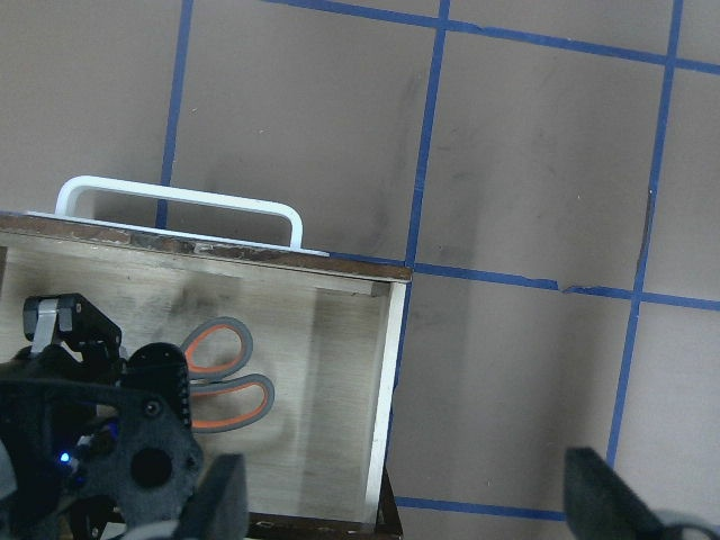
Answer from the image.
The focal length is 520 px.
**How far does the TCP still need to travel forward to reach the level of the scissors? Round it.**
The approach-axis offset between the TCP and the scissors is 23 cm.

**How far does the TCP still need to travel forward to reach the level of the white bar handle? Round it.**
The approach-axis offset between the TCP and the white bar handle is 21 cm.

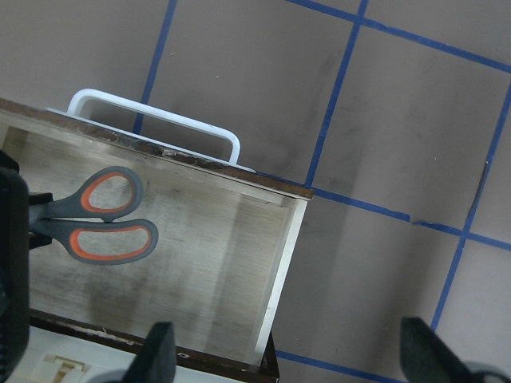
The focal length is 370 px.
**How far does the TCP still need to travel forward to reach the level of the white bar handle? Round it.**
The approach-axis offset between the TCP and the white bar handle is 21 cm.

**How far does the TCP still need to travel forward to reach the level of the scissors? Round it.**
The approach-axis offset between the TCP and the scissors is 11 cm.

